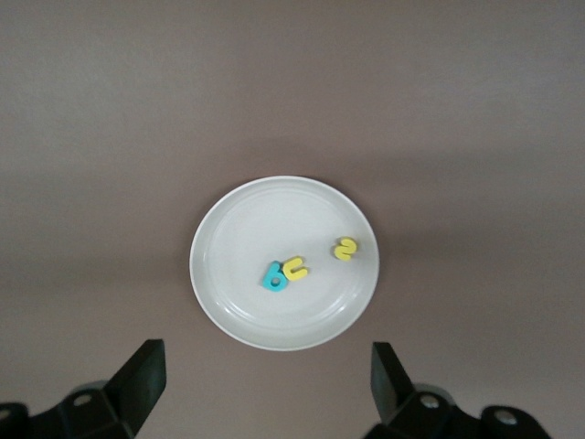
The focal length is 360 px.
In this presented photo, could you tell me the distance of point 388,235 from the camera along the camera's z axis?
1.282 ft

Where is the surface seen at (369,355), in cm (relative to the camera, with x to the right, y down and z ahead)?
(9.2, 16.5, 43.3)

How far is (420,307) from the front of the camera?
417mm

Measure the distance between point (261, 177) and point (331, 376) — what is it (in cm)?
26.1

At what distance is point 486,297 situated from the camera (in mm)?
415

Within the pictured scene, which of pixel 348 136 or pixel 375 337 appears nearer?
pixel 348 136

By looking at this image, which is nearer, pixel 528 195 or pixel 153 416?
pixel 528 195

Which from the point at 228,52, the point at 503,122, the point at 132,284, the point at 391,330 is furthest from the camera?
the point at 391,330

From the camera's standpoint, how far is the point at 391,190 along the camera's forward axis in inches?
14.85

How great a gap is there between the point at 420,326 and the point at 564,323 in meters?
0.18

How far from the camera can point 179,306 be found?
0.41 metres

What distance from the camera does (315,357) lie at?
431 mm

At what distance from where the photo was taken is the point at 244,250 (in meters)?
0.39

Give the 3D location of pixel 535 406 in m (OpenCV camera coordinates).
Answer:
(0.316, 0.244, 0.460)

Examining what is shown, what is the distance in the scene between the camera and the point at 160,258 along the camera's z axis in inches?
15.36

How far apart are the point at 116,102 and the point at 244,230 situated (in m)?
0.18

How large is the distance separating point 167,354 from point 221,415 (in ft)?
0.36

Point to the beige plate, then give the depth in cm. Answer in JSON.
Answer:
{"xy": [239, 238], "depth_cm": 38.3}
